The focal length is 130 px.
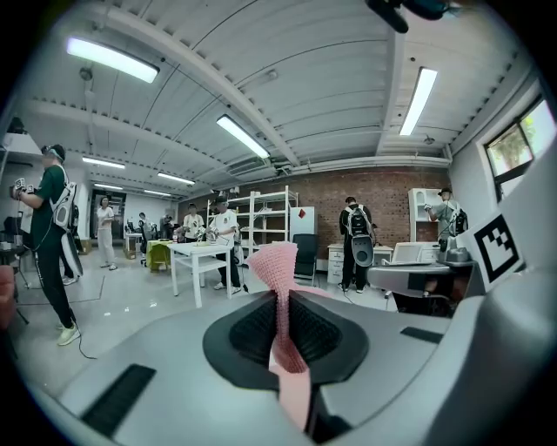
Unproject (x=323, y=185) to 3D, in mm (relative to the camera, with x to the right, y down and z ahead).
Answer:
(1024, -921, 2939)

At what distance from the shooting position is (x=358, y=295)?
1729 millimetres

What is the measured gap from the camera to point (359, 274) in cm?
186.3

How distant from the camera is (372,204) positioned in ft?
7.958

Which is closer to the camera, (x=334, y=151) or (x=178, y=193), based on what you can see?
(x=334, y=151)

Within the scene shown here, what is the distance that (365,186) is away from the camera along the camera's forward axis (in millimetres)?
2498

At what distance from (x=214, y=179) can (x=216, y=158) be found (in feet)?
4.304

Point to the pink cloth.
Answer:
(277,272)

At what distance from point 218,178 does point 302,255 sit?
147.85 inches

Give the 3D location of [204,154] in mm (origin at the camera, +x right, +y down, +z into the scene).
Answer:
(-1850, -1705, 2739)

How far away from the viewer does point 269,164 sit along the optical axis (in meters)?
3.021

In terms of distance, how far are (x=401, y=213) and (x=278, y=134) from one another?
2924mm

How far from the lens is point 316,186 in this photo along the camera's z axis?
301.0 cm

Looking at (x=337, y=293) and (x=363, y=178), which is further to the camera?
(x=363, y=178)

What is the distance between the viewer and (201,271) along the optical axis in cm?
133.2

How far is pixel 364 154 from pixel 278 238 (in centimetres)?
292.1

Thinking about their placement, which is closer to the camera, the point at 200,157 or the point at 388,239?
the point at 388,239

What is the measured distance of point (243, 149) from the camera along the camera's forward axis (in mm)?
2724
